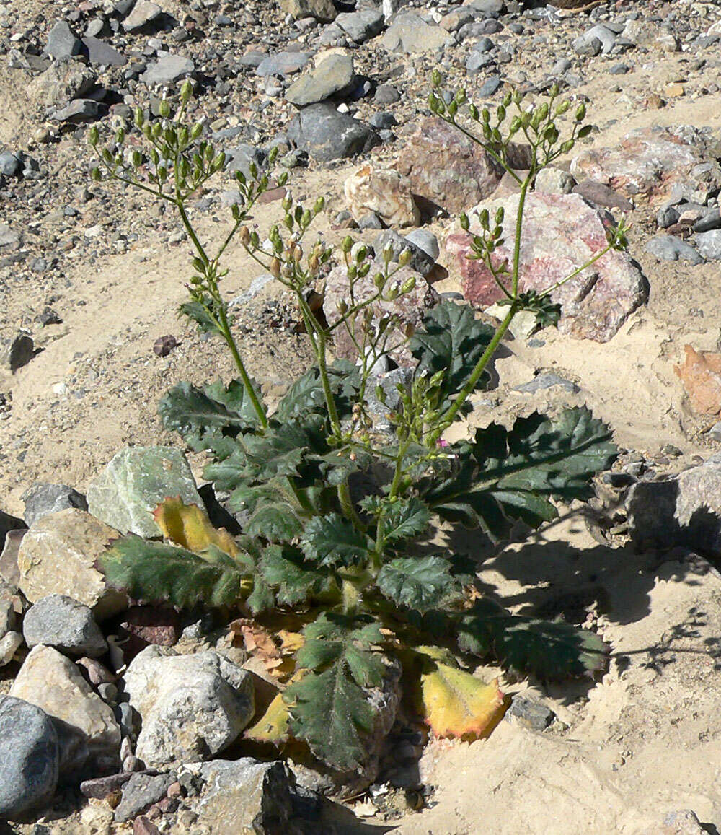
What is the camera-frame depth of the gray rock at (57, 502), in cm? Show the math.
Edge pixels: (23, 515), (85, 497)
Actual span across the line of sight ~ 33.3 cm
Apparent span = sqrt((85 - 23)**2 + (515 - 497)**2) = 65 px
Focal length ~ 970 px
Depth = focal length * actual span / apparent span = 970 * 33.3 / 65 = 496.9 cm
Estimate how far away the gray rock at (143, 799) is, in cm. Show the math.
Edge pixels: (115, 821), (173, 776)
Actual span across the line of sight ~ 26.1 cm
Apparent span = sqrt((173 - 115)**2 + (821 - 776)**2) = 73 px
Depth = focal length * actual span / apparent span = 970 * 26.1 / 73 = 346.8 cm
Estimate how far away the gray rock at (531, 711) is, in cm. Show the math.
Edge pixels: (510, 703), (553, 722)
Actual span across the line of sight ~ 17.9 cm
Apparent span = sqrt((553 - 510)**2 + (722 - 703)**2) = 47 px
Depth = focal length * actual span / apparent span = 970 * 17.9 / 47 = 369.4 cm
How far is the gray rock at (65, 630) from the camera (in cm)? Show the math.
Edge pixels: (22, 629), (106, 642)
Actual span across the line of sight ~ 35.5 cm
Apparent span = sqrt((106 - 22)**2 + (642 - 629)**2) = 85 px
Depth = focal length * actual span / apparent span = 970 * 35.5 / 85 = 405.1 cm
